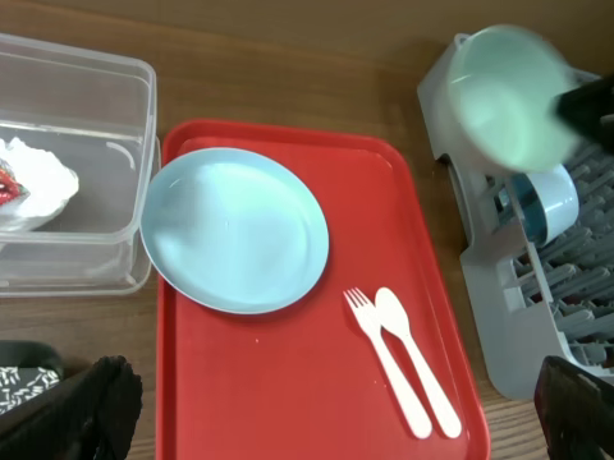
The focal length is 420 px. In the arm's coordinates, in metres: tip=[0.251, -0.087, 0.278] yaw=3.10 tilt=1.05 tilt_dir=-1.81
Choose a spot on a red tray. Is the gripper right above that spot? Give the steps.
Red tray: at (276, 394)
Going straight down, the gripper lands at: (214, 454)
Offset right in the picture: about 0.047 m
Offset up in the picture: about 0.049 m
Picture right, in the arm's axes = (cos(yaw), sin(yaw)) = (cos(3.10), sin(3.10)) = (-0.999, 0.042)
Picture up, in the arm's axes = (-sin(yaw), cos(yaw)) = (-0.042, -0.999)
Move = offset right * picture right + offset up * picture up = 0.047 * (-0.999, 0.042) + 0.049 * (-0.042, -0.999) = (-0.049, -0.047) m
New position = tip + move = (0.251, -0.087) + (-0.049, -0.047) = (0.202, -0.134) m
Length of the move = sqrt((-0.049)^2 + (-0.047)^2) = 0.068 m
Lined up (within 0.02 m)? 0.068 >= 0.02, so no
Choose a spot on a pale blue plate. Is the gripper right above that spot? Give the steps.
Pale blue plate: at (233, 222)
Going straight down, the gripper lands at: (214, 454)
Offset right in the picture: about -0.015 m, ignoring height (the point only appears right of the landing spot because of the viewpoint)
Offset up in the picture: about 0.215 m
Picture right, in the arm's axes = (cos(yaw), sin(yaw)) = (cos(3.10), sin(3.10)) = (-0.999, 0.042)
Picture up, in the arm's axes = (-sin(yaw), cos(yaw)) = (-0.042, -0.999)
Move = offset right * picture right + offset up * picture up = -0.015 * (-0.999, 0.042) + 0.215 * (-0.042, -0.999) = (0.006, -0.215) m
New position = tip + move = (0.251, -0.087) + (0.006, -0.215) = (0.257, -0.302) m
Length of the move = sqrt(0.006^2 + (-0.215)^2) = 0.215 m
Lined up (within 0.02 m)? 0.215 >= 0.02, so no
